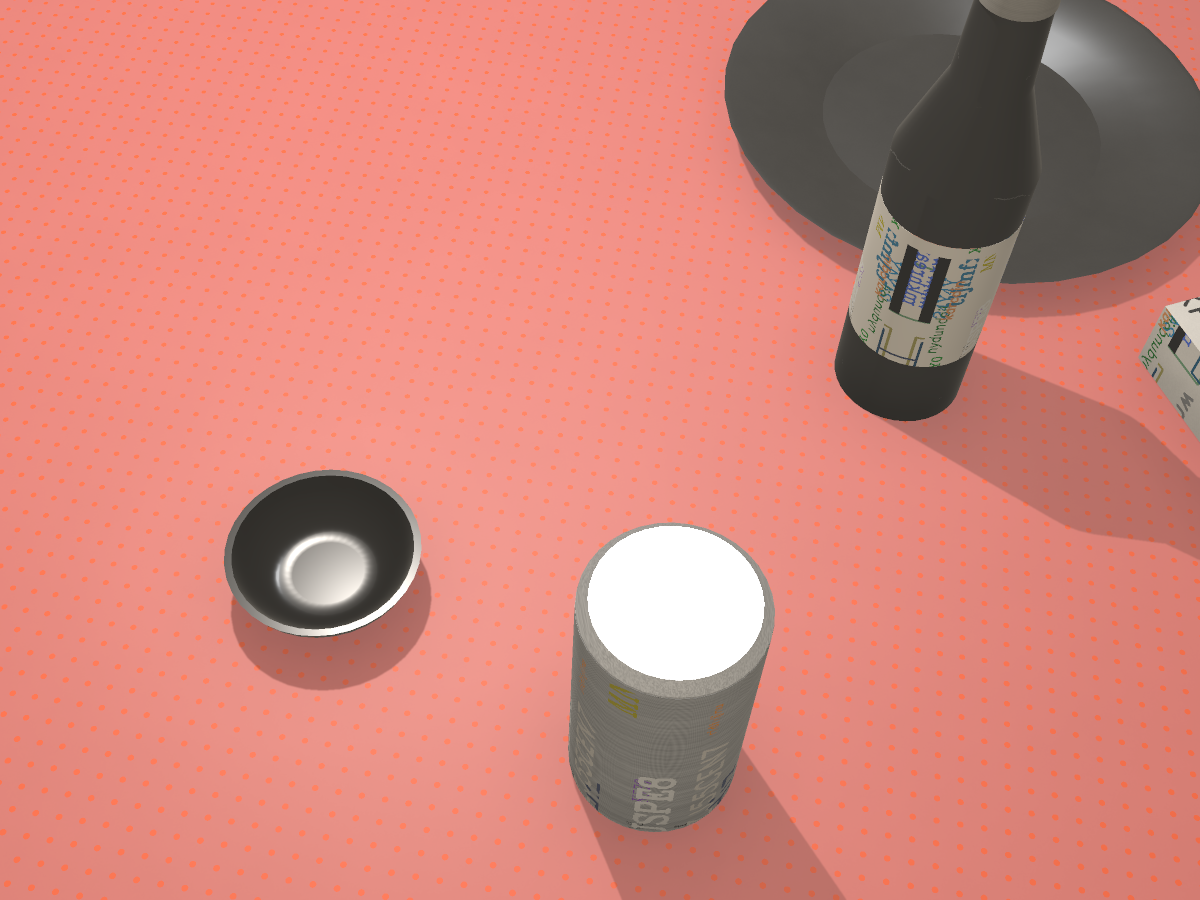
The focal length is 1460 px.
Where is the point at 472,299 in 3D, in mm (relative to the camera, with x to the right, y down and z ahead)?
(-62, -73, 714)

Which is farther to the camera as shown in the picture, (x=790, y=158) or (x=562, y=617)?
(x=790, y=158)

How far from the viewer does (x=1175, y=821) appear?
1.868ft

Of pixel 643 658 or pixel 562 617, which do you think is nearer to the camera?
pixel 643 658

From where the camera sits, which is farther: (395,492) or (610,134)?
(610,134)

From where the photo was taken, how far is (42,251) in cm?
72.2

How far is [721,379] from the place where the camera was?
690 millimetres

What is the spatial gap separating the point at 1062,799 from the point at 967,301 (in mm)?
205

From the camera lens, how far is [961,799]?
571mm

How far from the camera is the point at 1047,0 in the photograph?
50.9 cm

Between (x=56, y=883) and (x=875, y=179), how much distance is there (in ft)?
1.680

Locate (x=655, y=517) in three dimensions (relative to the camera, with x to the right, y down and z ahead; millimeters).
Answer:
(24, 30, 643)

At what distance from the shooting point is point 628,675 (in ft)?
1.523

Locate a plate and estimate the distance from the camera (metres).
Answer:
(884, 55), 0.827 metres

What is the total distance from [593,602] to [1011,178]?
0.239m

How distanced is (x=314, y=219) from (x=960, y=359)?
1.074ft

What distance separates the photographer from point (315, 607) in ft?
1.989

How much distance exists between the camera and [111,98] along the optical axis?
0.788 m
